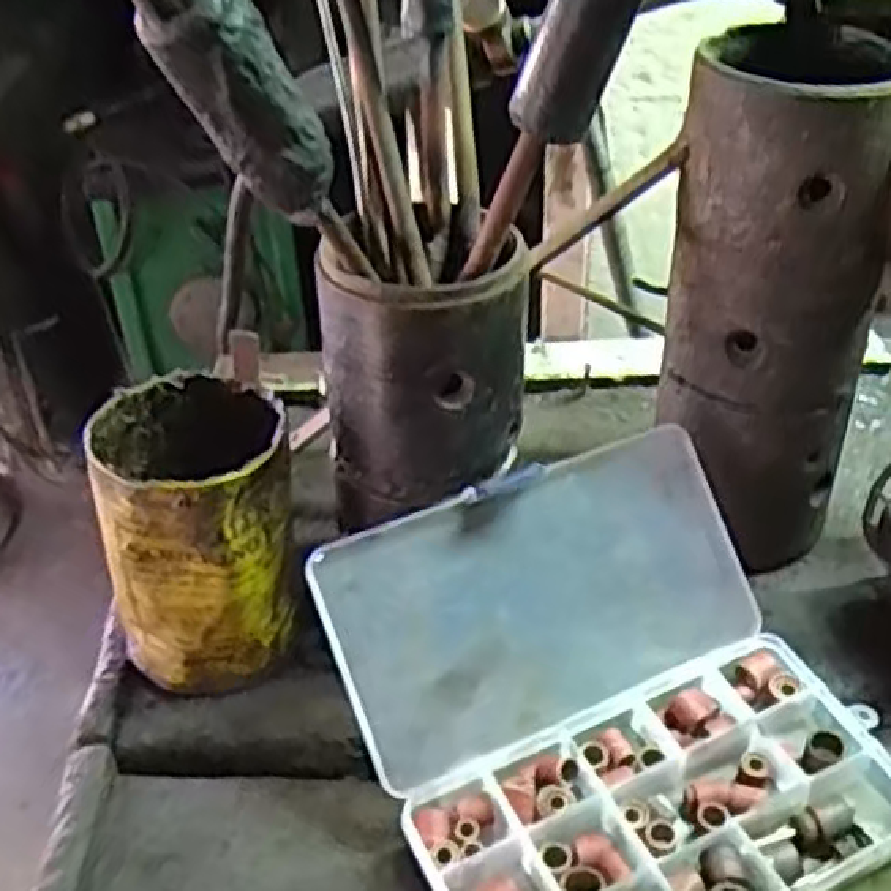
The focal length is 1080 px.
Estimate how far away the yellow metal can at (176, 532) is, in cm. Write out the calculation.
Edge pixels: (173, 371), (227, 691)
True span ≈ 13.4 cm
Span in the image = sqrt((227 - 173)^2 + (691 - 371)^2) = 325 px
Distance from the camera = focal length * true span / span in the image = 1080 * 13.4 / 325 = 44.5 cm
